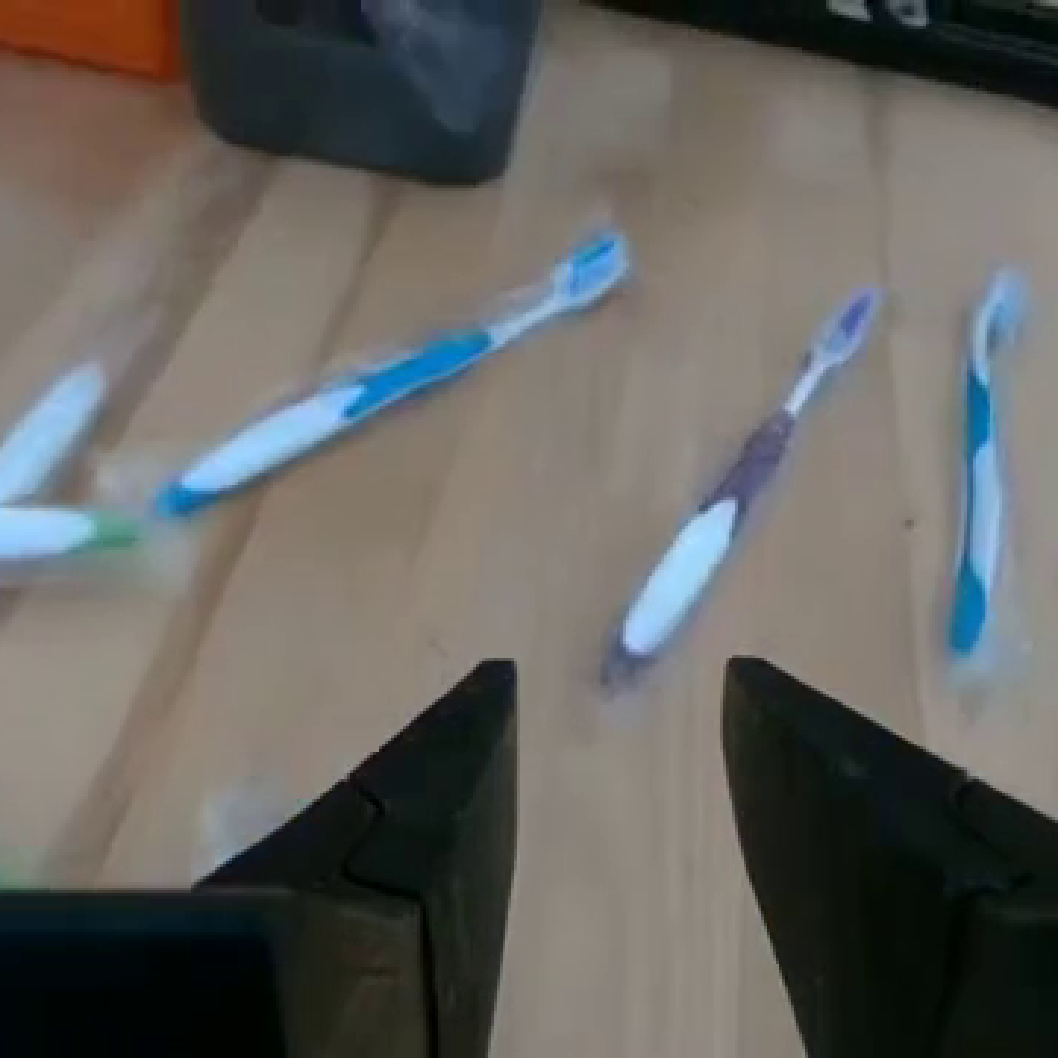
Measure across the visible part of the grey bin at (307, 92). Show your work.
Physical size ≈ 12.1 cm
Opposite edges: (195, 92), (521, 92)
Size in pixels = 521 − 195 = 326 px
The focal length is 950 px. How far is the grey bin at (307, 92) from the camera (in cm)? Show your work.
Distance from the camera = focal length × physical size ÷ size in pixels = 950 × 12.1 ÷ 326 = 35.3 cm
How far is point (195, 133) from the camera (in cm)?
36.8
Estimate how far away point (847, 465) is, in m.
0.304
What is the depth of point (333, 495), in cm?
27.0
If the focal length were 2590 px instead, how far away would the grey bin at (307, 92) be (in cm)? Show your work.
Distance from the camera = focal length × physical size ÷ size in pixels = 2590 × 12.1 ÷ 326 = 96.1 cm
